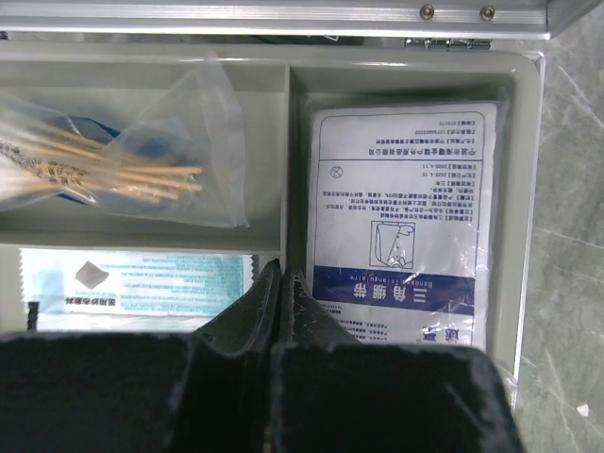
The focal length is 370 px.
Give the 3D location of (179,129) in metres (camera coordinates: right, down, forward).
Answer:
(-0.051, -0.041, 0.154)

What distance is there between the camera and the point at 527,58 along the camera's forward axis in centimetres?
12.4

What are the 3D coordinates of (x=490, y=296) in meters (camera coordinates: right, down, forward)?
(0.070, 0.025, 0.135)

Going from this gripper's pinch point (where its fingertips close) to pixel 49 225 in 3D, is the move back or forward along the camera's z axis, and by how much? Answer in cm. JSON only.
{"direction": "forward", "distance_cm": 2.2}

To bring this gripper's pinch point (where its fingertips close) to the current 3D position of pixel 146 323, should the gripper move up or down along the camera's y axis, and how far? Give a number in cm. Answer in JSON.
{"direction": "down", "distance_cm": 2.7}

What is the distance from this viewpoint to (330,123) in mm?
138

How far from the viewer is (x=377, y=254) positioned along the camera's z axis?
13.7 centimetres

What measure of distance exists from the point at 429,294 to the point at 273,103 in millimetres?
100

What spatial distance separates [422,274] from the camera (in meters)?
0.134

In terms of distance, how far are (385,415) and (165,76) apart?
0.150 m

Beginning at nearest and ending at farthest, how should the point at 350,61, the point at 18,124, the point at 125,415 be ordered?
the point at 125,415 < the point at 350,61 < the point at 18,124

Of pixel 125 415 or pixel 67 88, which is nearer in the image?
pixel 125 415

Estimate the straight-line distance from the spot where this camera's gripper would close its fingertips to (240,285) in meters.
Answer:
0.030

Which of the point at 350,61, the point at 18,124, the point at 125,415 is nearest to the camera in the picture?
the point at 125,415

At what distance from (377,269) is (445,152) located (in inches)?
1.89

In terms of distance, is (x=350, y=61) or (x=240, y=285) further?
(x=240, y=285)

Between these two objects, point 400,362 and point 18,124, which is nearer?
point 400,362

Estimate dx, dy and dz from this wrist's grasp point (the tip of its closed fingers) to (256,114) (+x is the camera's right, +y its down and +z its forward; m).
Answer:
(-0.013, -0.067, 0.010)

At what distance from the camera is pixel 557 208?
0.842 ft

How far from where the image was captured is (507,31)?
129mm

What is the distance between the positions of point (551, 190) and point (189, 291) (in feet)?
0.816

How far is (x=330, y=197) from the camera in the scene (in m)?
0.140

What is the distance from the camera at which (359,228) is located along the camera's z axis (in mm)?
138

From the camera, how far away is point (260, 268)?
0.166 m

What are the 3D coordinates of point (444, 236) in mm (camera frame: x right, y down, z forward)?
(51, 3, 131)

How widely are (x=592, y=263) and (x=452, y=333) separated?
19.9cm
